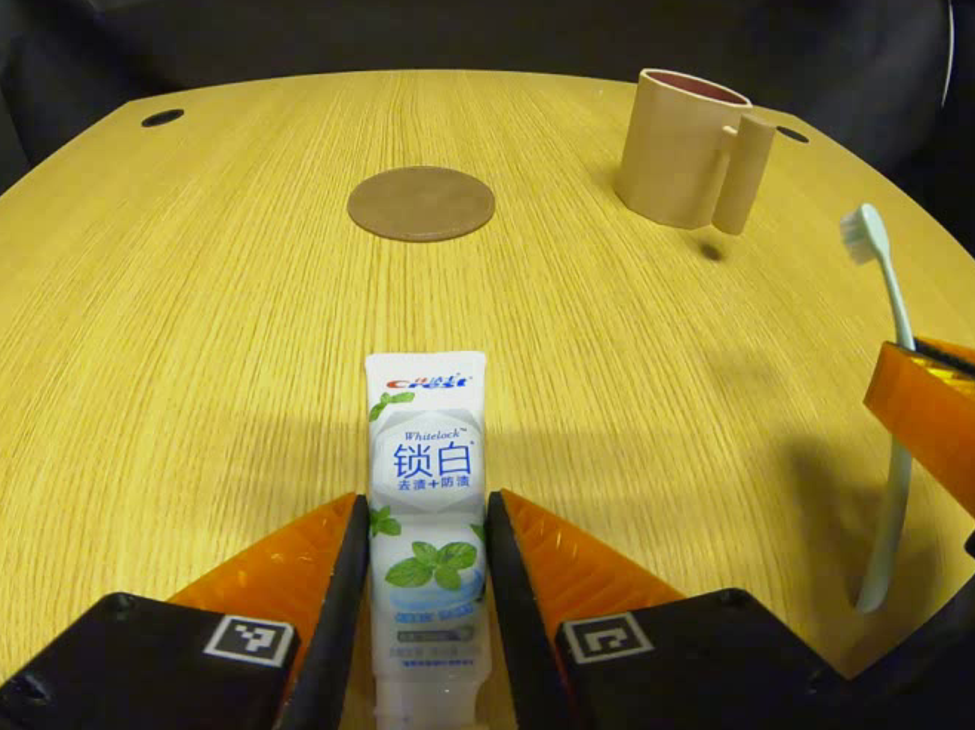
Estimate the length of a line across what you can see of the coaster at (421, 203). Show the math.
True size ≈ 9.0 cm
Opposite edges: (347, 204), (495, 204)
Size in the image = 495 - 347 = 148 px
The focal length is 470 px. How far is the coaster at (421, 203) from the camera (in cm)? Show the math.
Distance = focal length * true size / size in the image = 470 * 9.0 / 148 = 28.6 cm
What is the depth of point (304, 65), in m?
0.522
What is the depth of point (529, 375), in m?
0.183
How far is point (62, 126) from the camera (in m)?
0.485
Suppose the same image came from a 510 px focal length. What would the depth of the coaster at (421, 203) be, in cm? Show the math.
Distance = focal length * true size / size in the image = 510 * 9.0 / 148 = 31.0 cm
